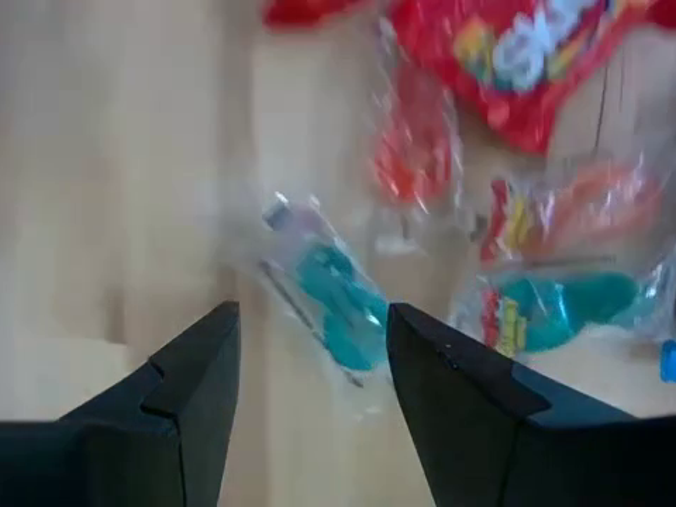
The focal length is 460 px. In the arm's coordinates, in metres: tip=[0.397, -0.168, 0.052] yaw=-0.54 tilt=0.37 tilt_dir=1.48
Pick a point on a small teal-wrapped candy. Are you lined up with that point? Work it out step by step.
Small teal-wrapped candy: at (337, 313)
Where the gripper would land: (336, 303)
Gap right in the picture ≈ 0.001 m
Gap up in the picture ≈ -0.003 m
Picture right, in the arm's axes = (cos(yaw), sin(yaw)) = (cos(-0.54), sin(-0.54)) = (0.858, -0.514)
Picture up, in the arm's axes = (-sin(yaw), cos(yaw)) = (0.514, 0.858)
Move = gap right × picture right + gap up × picture up = 0.001 × (0.858, -0.514) + (-0.003) × (0.514, 0.858) = (-0.001, -0.003) m
New position = tip + move = (0.397, -0.168) + (-0.001, -0.003) = (0.396, -0.171) m
Length of the move = √((-0.001)² + (-0.003)²) = 0.003 m
Lined up (within 0.02 m)? 0.003 < 0.02, so yes
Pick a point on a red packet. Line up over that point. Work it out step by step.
Red packet: at (507, 51)
Where the gripper would land: (336, 303)
Gap right in the picture ≈ 0.049 m
Gap up in the picture ≈ 0.076 m
Picture right, in the arm's axes = (cos(yaw), sin(yaw)) = (cos(-0.54), sin(-0.54)) = (0.858, -0.514)
Picture up, in the arm's axes = (-sin(yaw), cos(yaw)) = (0.514, 0.858)
Move = gap right × picture right + gap up × picture up = 0.049 × (0.858, -0.514) + 0.076 × (0.514, 0.858) = (0.081, 0.040) m
New position = tip + move = (0.397, -0.168) + (0.081, 0.040) = (0.478, -0.128) m
Length of the move = √(0.081² + 0.040²) = 0.090 m
Lined up already (within 0.02 m)? 0.090 ≥ 0.02, so no
